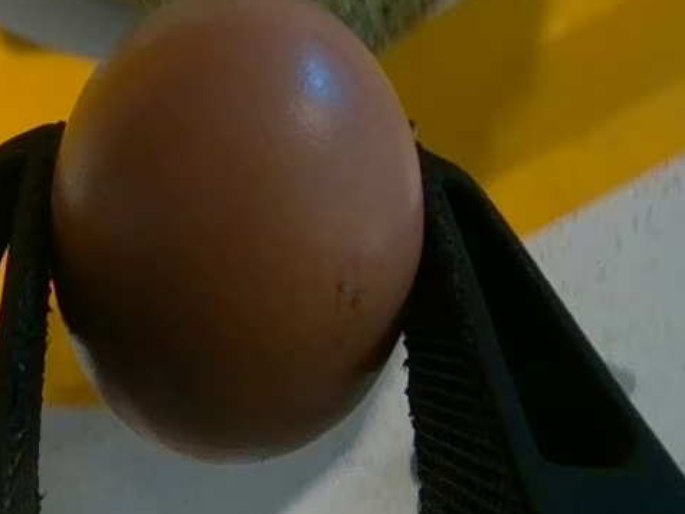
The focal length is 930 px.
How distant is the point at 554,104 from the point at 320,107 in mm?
196

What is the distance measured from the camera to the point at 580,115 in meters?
0.273

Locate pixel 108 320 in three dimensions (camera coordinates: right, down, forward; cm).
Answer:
(-2.5, 0.7, 9.5)

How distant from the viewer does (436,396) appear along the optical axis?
100mm

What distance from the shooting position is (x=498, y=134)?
0.901ft

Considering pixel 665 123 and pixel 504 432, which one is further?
pixel 665 123

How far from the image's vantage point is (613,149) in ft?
0.908

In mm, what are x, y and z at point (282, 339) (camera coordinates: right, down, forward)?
(-6, 8, 92)

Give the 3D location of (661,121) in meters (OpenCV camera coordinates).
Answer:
(0.084, -0.038, 0.278)

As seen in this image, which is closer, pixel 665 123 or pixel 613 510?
pixel 613 510

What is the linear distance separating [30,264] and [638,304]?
28.3 centimetres

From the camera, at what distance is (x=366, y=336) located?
9.8cm

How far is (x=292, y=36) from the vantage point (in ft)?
0.309

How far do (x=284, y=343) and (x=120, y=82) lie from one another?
0.031 meters

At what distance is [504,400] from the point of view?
0.083 meters

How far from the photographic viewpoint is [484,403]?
0.086 m

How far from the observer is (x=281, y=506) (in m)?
0.348

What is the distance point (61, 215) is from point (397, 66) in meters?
0.180

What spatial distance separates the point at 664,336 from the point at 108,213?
300mm

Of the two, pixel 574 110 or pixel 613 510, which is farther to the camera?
pixel 574 110

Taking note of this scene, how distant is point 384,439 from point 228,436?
0.252 m
